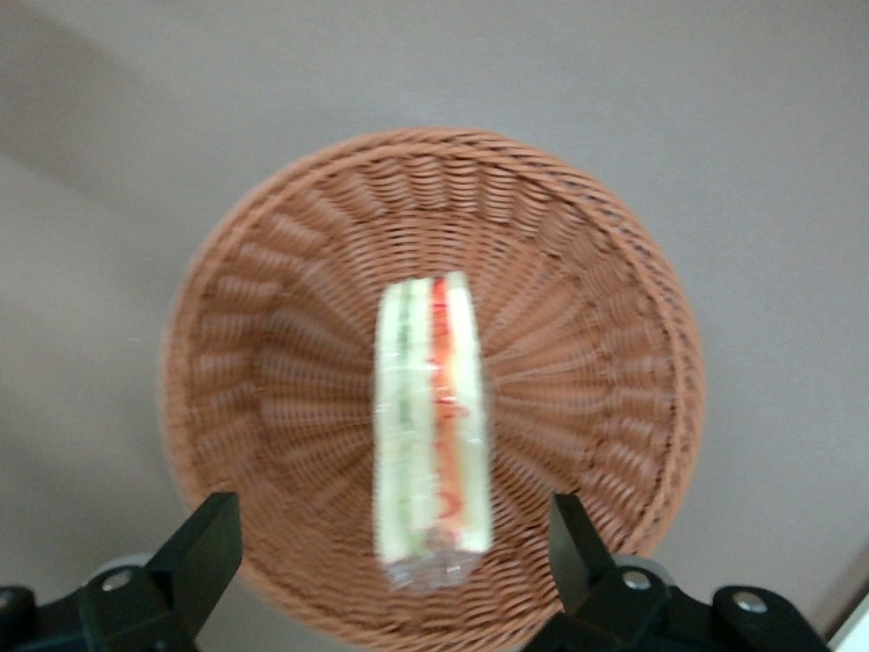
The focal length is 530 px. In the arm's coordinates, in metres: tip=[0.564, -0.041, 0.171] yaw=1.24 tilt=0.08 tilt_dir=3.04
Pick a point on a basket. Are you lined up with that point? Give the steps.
Basket: at (592, 363)
Going straight down, the gripper lands at: (413, 434)
Gap right in the picture ≈ 0.104 m
Gap up in the picture ≈ 0.020 m
Picture right, in the arm's axes = (cos(yaw), sin(yaw)) = (cos(1.24), sin(1.24)) = (0.325, 0.946)
Picture up, in the arm's axes = (-sin(yaw), cos(yaw)) = (-0.946, 0.325)
Move = gap right * picture right + gap up * picture up = 0.104 * (0.325, 0.946) + 0.020 * (-0.946, 0.325) = (0.015, 0.105) m
Target = tip + move = (0.564, -0.041) + (0.015, 0.105) = (0.579, 0.064) m
Length of the move = sqrt(0.015^2 + 0.105^2) = 0.106 m
Lined up (within 0.02 m)? 0.106 >= 0.02, so no
